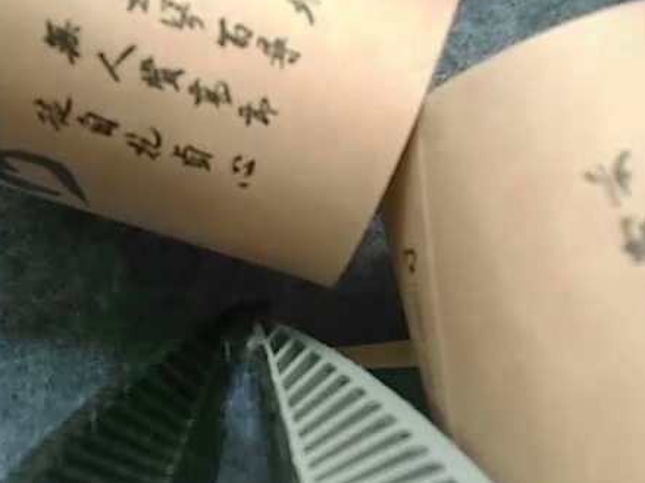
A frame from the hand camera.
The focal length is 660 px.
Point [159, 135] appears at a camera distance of 8.0 cm.
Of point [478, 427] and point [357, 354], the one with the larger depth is point [357, 354].
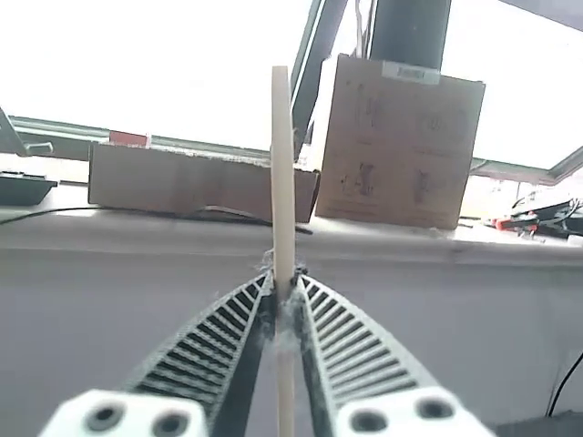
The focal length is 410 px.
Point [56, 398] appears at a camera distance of 34.8 cm.
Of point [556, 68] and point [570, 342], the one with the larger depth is point [556, 68].
